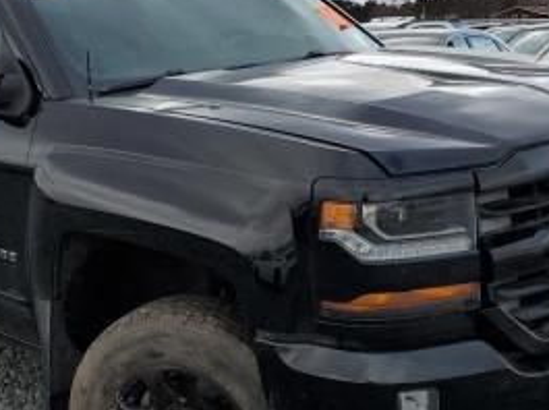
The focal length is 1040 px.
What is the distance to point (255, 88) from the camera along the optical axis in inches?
130

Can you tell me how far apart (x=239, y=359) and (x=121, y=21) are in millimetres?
1471

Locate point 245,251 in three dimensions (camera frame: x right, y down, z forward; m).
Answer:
(-0.08, 0.12, 2.72)

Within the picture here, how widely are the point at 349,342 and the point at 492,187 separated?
537mm

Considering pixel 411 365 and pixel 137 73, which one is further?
pixel 137 73

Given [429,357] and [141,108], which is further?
[141,108]

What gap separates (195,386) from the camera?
3.00 meters

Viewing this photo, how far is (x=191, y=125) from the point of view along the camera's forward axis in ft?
9.66

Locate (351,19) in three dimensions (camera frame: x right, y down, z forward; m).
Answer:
(0.34, -0.84, 4.75)

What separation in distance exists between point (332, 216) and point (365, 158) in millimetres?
169

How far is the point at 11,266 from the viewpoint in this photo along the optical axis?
3517 mm

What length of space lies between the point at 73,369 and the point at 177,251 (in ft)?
2.53

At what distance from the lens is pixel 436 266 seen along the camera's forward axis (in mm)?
2636

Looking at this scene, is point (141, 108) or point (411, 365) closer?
point (411, 365)

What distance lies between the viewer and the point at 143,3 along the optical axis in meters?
3.86

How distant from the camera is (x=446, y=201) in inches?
105

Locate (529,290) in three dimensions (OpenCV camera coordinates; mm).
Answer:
(662, 226, 2790)

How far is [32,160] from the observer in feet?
10.9

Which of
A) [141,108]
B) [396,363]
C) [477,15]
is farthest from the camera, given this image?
[477,15]

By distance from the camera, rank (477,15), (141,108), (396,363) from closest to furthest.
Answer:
1. (396,363)
2. (141,108)
3. (477,15)

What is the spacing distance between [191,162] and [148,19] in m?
1.10

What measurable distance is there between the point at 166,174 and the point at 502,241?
92cm

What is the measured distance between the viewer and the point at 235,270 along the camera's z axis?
275cm
